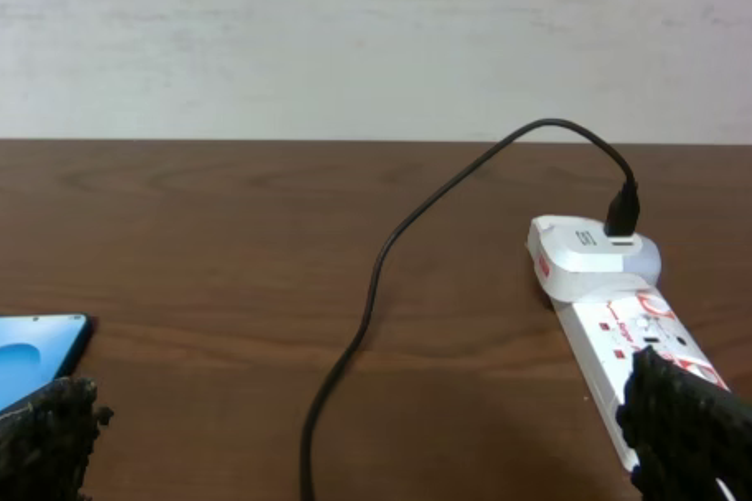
The separation between the fingertips and the phone at [20, 350] measures 310 mm.
